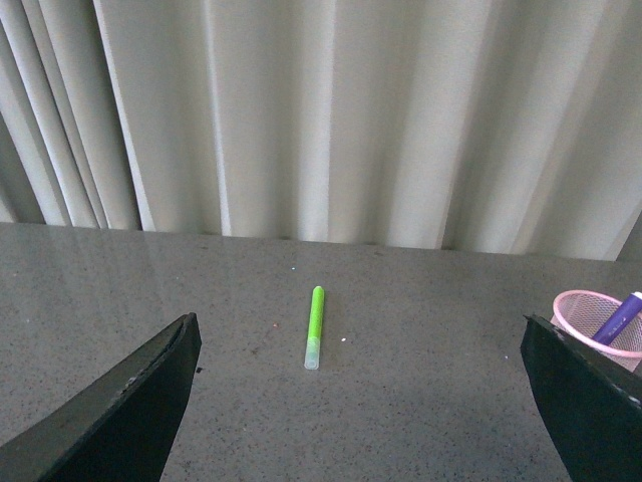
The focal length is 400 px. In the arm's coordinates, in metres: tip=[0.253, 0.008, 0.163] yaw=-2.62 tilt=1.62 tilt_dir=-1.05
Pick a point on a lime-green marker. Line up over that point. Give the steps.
Lime-green marker: pixel (313, 346)
Where the gripper would land: below the picture
Gap right in the picture ≈ -0.010 m
Gap up in the picture ≈ 0.274 m
Picture right, in the arm's axes = (cos(yaw), sin(yaw)) = (cos(-2.62), sin(-2.62)) = (-0.867, -0.498)
Picture up, in the arm's axes = (-sin(yaw), cos(yaw)) = (0.498, -0.867)
Move = gap right × picture right + gap up × picture up = -0.010 × (-0.867, -0.498) + 0.274 × (0.498, -0.867) = (0.145, -0.233) m
Goal = tip + move = (0.253, 0.008) + (0.145, -0.233) = (0.398, -0.225) m
Length of the move = √(0.145² + (-0.233)²) = 0.274 m
Lined up already (within 0.02 m)? 0.274 ≥ 0.02, so no
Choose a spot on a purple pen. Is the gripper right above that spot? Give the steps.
Purple pen: pixel (629, 308)
Where the gripper would land: below the picture
Gap right in the picture ≈ 0.306 m
Gap up in the picture ≈ 0.246 m
Picture right, in the arm's axes = (cos(yaw), sin(yaw)) = (cos(-2.62), sin(-2.62)) = (-0.867, -0.498)
Picture up, in the arm's axes = (-sin(yaw), cos(yaw)) = (0.498, -0.867)
Move = gap right × picture right + gap up × picture up = 0.306 × (-0.867, -0.498) + 0.246 × (0.498, -0.867) = (-0.143, -0.366) m
Goal = tip + move = (0.253, 0.008) + (-0.143, -0.366) = (0.110, -0.358) m
Length of the move = √((-0.143)² + (-0.366)²) = 0.393 m
Lined up (within 0.02 m)? 0.393 ≥ 0.02, so no
